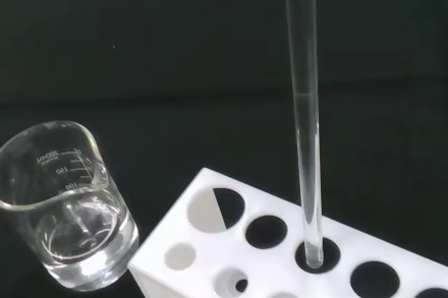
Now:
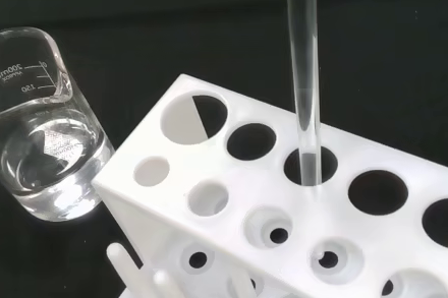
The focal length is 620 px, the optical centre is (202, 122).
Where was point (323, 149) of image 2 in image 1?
[326, 240]
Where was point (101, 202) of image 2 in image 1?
[126, 276]
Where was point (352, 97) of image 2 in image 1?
[348, 180]
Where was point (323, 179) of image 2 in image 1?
[327, 267]
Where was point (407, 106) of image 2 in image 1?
[397, 190]
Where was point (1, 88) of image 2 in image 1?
[39, 172]
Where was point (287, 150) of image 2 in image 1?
[297, 240]
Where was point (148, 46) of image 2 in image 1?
[163, 126]
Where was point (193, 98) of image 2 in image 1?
[214, 190]
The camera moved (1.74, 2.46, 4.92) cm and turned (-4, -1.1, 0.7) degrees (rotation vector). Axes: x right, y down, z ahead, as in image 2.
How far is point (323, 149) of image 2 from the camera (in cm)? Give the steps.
In image 1: (326, 240)
Lens distortion: small
Corrected for the turn = (326, 240) rotated by (4, 1.1, -0.7) degrees = (338, 194)
Parallax in y = 194 − 149 = 45 px
Pixels from centre = 194 − 122 = 72 px
Depth = (focal length × move down − pixels from centre × move ahead) ÷ parallax = (620 × 2.46 − 72 × 4.92) ÷ 45 = (1525.2 − 354.24) ÷ 45 = 1170.96 ÷ 45 = 26.0 cm
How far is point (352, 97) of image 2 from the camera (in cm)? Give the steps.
In image 1: (348, 180)
Lens distortion: small
Corrected for the turn = (348, 180) rotated by (4, 1.1, -0.7) degrees = (360, 135)
Parallax in y = 135 − 97 = 38 px
Pixels from centre = 135 − 122 = 13 px
Depth = (focal length × move down − pixels from centre × move ahead) ÷ parallax = (620 × 2.46 − 13 × 4.92) ÷ 38 = (1525.2 − 63.96) ÷ 38 = 1461.24 ÷ 38 = 38.5 cm
